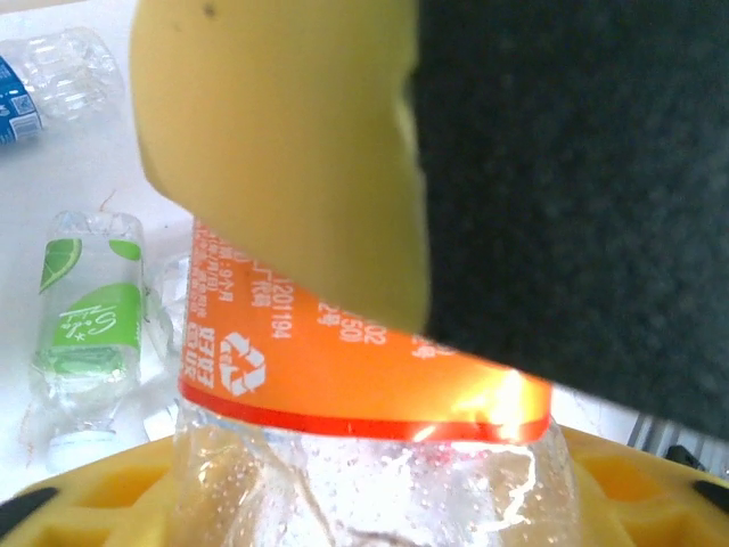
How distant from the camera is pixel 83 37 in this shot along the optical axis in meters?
0.36

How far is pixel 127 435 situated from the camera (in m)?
0.27

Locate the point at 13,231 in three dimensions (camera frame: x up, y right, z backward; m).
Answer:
(0.030, -0.260, -0.327)

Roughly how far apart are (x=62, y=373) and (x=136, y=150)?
22.1 centimetres

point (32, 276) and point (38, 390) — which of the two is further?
point (32, 276)

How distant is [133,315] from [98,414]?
0.201 feet

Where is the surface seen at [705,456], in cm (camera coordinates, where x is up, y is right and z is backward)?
(-19.6, 36.3, -47.2)

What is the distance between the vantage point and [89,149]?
37.9 cm

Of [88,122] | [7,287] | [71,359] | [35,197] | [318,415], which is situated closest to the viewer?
[318,415]

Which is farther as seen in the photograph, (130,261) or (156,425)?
(130,261)

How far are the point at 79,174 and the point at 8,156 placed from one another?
5.0 cm

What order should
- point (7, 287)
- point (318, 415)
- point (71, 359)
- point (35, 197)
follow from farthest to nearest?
point (35, 197) → point (7, 287) → point (71, 359) → point (318, 415)

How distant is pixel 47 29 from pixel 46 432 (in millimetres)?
374

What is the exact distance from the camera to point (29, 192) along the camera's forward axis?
0.34m

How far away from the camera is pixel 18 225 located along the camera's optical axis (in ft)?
1.08

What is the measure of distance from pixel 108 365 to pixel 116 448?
4.9cm

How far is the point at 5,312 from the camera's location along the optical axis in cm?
30.1

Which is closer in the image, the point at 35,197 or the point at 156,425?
the point at 156,425

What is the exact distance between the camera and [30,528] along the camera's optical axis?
54mm

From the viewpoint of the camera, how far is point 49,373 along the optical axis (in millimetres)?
251

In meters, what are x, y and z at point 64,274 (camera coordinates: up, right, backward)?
(-0.001, -0.186, -0.274)

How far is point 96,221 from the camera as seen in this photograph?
0.30 m

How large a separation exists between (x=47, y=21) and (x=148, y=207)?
0.23 m
